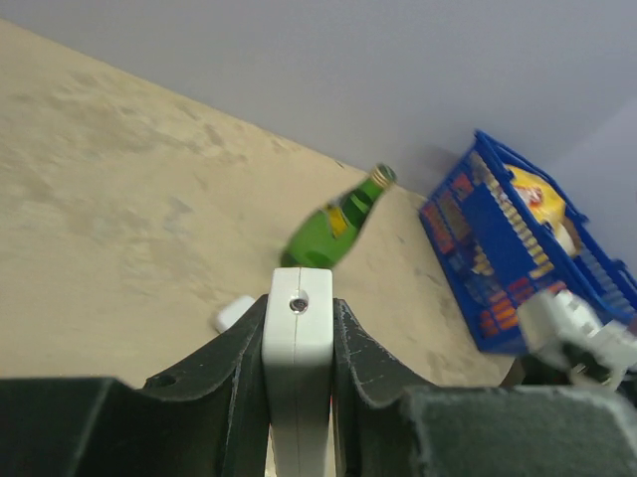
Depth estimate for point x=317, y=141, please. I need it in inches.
29.1 inches.
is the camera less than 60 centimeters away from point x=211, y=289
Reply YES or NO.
YES.
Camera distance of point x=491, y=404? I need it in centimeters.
3.2 centimeters.
